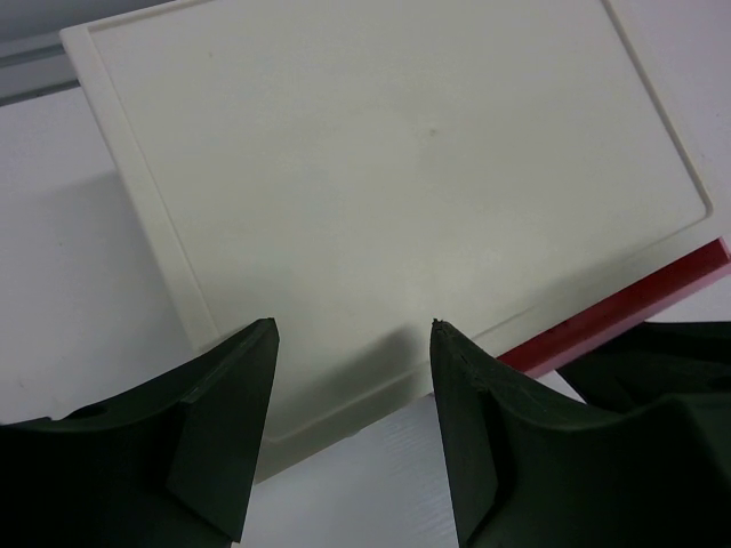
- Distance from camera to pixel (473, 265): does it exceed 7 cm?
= yes
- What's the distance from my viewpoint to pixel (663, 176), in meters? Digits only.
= 0.194
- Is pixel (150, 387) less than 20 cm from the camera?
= yes
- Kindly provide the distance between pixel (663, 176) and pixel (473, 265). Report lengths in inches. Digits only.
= 3.9
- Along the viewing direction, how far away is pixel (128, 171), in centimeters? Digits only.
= 15.0
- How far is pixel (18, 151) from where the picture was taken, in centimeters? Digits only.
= 29.3
